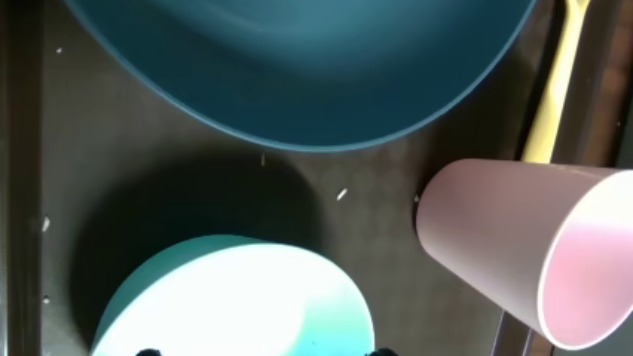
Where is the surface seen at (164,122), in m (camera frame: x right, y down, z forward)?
(-0.060, -0.022, 0.186)

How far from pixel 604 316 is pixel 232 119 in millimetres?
187

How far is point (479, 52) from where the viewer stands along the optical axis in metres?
0.201

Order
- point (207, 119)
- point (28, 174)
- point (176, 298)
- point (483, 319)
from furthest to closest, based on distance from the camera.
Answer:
point (483, 319), point (176, 298), point (28, 174), point (207, 119)

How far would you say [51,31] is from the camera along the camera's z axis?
160 mm

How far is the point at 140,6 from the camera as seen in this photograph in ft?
0.540

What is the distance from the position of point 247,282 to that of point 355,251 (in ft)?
0.204

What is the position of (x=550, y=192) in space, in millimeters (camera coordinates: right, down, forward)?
(90, 6, 198)

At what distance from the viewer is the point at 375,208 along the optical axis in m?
0.248

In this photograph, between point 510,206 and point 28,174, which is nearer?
point 28,174

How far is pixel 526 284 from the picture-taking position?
192mm

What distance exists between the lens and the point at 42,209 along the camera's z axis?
169 millimetres

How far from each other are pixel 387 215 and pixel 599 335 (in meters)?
0.105

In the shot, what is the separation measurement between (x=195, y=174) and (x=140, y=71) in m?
0.071

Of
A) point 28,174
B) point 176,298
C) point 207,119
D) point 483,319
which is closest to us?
point 207,119

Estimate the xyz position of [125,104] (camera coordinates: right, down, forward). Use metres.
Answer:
(-0.072, -0.028, 0.177)

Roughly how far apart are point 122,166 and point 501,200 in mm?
157

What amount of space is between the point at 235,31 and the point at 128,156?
6.5cm

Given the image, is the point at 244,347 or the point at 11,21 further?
the point at 244,347

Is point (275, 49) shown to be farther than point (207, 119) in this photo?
Yes

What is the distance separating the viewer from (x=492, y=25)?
0.204 meters

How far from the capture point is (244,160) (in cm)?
20.7

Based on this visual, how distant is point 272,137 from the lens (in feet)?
0.518
